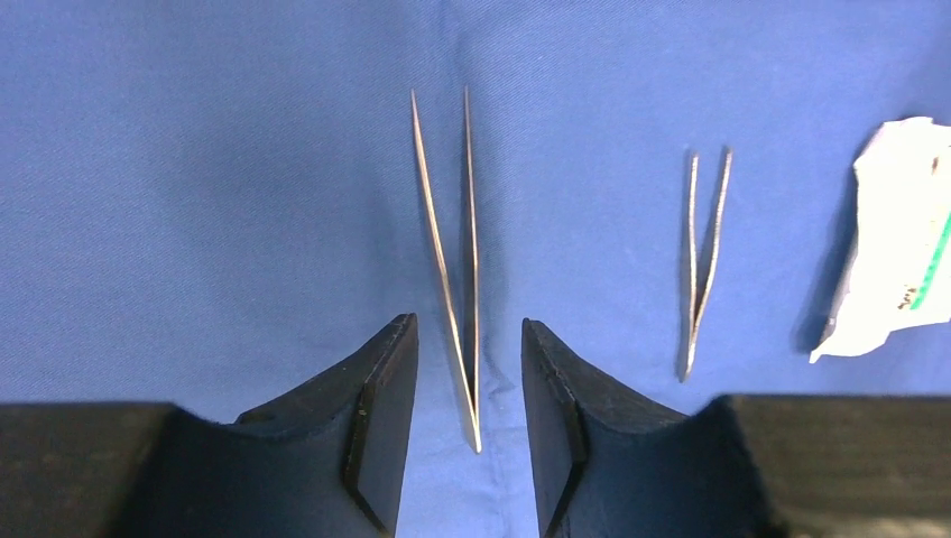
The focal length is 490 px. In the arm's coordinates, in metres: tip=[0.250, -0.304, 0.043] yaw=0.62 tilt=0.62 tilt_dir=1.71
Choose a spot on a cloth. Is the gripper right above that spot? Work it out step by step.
Cloth: at (215, 240)
Where the gripper would land: (447, 303)
Error right in the picture ~ -0.069 m
Error up in the picture ~ 0.029 m
Picture right, in the arm's axes = (cos(yaw), sin(yaw)) = (cos(0.62), sin(0.62)) = (0.814, 0.581)
Picture up, in the arm's axes = (-sin(yaw), cos(yaw)) = (-0.581, 0.814)
Move = error right * picture right + error up * picture up = -0.069 * (0.814, 0.581) + 0.029 * (-0.581, 0.814) = (-0.073, -0.016) m
Target = tip + move = (0.250, -0.304) + (-0.073, -0.016) = (0.177, -0.320) m
Distance to move = sqrt((-0.073)**2 + (-0.016)**2) = 0.075 m
Lined up (within 0.02 m)? 0.075 >= 0.02, so no
